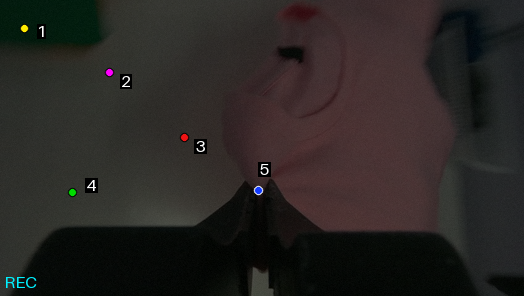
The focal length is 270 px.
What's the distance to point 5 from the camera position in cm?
about 13.0 cm
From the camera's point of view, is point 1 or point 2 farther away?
point 2
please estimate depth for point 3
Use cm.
about 37.3 cm
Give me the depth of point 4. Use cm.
about 30.0 cm
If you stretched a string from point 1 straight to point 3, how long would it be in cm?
about 19.7 cm
